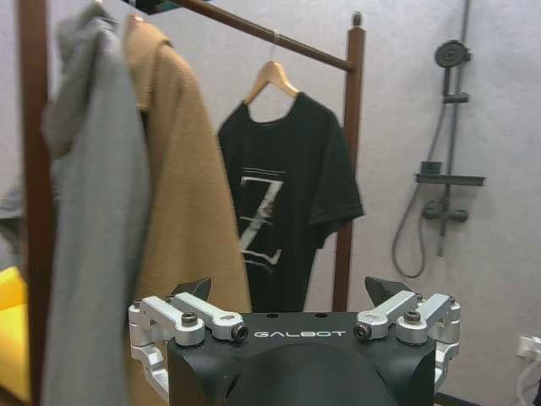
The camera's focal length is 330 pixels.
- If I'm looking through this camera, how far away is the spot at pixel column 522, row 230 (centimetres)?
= 143.6
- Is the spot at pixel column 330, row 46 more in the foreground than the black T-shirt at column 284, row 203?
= no
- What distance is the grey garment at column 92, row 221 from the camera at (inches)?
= 12.6
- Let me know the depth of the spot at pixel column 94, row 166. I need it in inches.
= 13.1
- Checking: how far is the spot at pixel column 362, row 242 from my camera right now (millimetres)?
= 1763
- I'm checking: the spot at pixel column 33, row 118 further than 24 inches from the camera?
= no
